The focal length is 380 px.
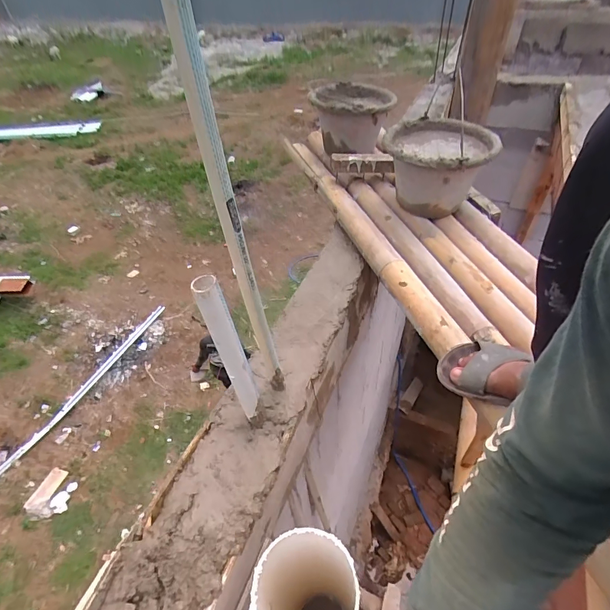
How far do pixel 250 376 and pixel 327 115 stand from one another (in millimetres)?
870

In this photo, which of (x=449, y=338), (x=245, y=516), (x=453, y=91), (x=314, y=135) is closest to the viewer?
(x=245, y=516)

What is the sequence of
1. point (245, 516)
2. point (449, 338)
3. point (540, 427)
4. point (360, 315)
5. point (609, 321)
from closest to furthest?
point (609, 321), point (540, 427), point (245, 516), point (449, 338), point (360, 315)

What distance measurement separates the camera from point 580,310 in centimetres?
23.9

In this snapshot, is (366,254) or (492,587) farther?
(366,254)

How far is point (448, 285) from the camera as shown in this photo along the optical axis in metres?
0.764

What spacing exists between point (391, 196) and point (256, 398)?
73.0 centimetres

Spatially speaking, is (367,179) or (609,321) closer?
(609,321)

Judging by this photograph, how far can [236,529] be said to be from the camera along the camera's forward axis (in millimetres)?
522

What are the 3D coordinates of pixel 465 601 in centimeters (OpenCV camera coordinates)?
(12.7, 23.6, 30.0)

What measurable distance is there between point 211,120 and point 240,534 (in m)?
0.518

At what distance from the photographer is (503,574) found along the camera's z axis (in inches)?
11.54

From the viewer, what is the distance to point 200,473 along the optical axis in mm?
577

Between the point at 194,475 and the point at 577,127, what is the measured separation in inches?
66.64

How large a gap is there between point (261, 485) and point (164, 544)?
0.147 m

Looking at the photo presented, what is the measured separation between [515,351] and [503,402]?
0.263 feet

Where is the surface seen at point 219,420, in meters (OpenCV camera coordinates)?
(-0.146, 0.198, 0.642)

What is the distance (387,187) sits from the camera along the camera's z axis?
1095 millimetres

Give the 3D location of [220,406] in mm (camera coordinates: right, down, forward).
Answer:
(-147, 177, 655)

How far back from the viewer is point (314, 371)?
70.6 centimetres

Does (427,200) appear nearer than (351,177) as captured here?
Yes

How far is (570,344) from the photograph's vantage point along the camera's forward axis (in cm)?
25.5

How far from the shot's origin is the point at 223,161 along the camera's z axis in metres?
0.372
